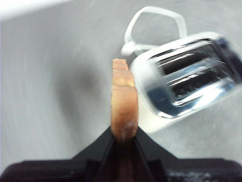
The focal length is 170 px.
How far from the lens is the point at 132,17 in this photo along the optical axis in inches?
25.79

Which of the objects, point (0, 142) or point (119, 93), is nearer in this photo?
point (119, 93)

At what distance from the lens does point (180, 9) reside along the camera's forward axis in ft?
2.247

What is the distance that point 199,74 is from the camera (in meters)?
0.355

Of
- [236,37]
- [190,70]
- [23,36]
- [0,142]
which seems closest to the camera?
[190,70]

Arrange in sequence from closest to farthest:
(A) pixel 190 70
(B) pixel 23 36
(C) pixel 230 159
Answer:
(A) pixel 190 70 < (C) pixel 230 159 < (B) pixel 23 36

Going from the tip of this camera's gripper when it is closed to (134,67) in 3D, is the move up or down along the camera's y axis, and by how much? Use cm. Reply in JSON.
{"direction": "up", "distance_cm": 7.7}

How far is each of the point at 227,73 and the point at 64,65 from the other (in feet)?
1.498

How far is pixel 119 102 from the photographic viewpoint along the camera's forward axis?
0.328ft

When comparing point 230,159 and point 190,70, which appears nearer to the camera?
point 190,70

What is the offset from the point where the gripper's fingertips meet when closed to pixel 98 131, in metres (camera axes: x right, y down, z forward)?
(-0.072, 0.083, 0.351)

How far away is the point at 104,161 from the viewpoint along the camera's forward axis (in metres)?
0.084

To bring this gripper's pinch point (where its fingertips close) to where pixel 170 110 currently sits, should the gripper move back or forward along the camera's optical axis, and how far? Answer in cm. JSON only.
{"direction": "forward", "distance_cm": 19.9}

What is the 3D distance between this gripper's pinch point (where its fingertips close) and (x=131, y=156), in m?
0.021

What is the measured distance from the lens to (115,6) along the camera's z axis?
0.672 m

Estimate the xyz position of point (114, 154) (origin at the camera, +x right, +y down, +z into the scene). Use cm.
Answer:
(-0.6, 3.9, 10.6)

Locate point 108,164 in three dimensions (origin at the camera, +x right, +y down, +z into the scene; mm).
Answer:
(-8, 39, 92)

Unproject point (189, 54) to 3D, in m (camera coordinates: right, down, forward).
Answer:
(0.142, -0.081, 0.374)

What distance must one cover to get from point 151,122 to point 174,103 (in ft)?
0.236

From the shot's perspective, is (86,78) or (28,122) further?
(86,78)

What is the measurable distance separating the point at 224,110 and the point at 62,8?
663 mm

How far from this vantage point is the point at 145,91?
332mm

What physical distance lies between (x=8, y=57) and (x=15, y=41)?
0.064 metres

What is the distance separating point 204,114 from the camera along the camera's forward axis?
0.521 m

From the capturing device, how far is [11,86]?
1.674 ft

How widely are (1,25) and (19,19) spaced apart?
65 millimetres

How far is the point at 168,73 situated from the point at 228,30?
0.485 m
